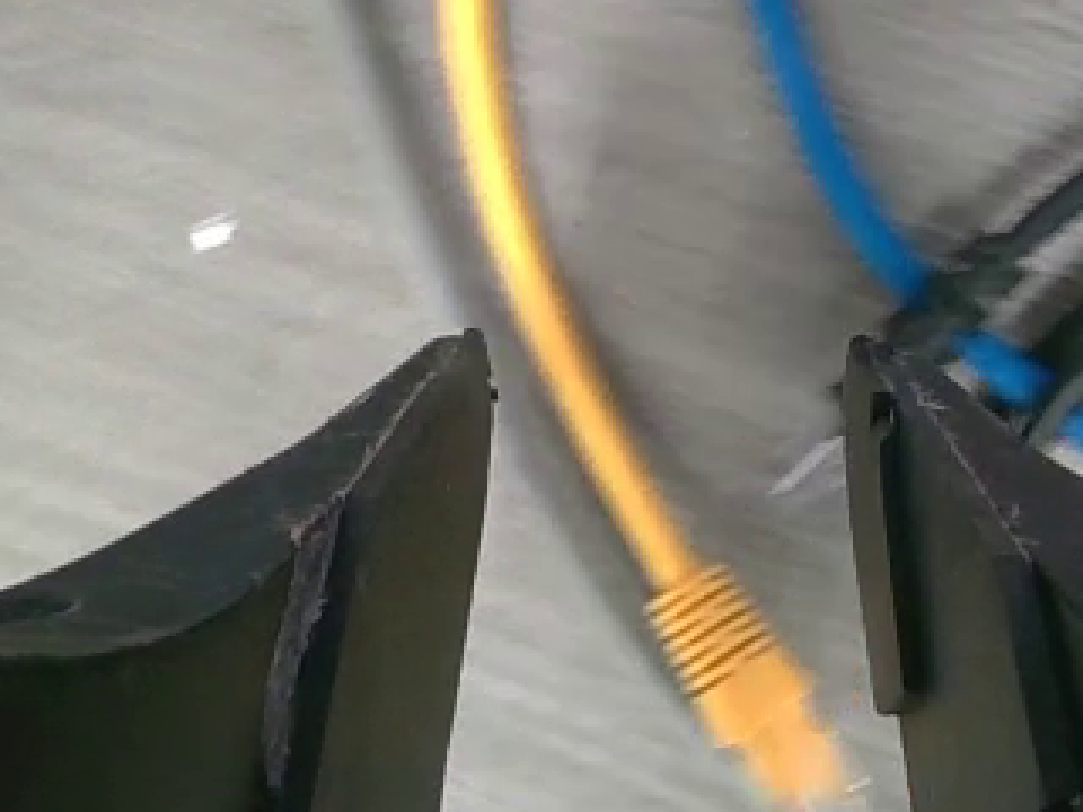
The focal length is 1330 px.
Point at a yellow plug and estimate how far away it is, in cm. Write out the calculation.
Pixel: (746, 685)
Edge pixels: (724, 747), (809, 698)
Size in pixels = sqrt((809 - 724)^2 + (747 - 698)^2) = 98 px
Actual size: about 1.3 cm
Distance from the camera = focal length * actual size / size in pixels = 1330 * 1.3 / 98 = 17.6 cm
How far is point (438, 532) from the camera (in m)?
0.12
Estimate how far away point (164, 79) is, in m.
0.20
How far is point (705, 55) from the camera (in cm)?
19.0
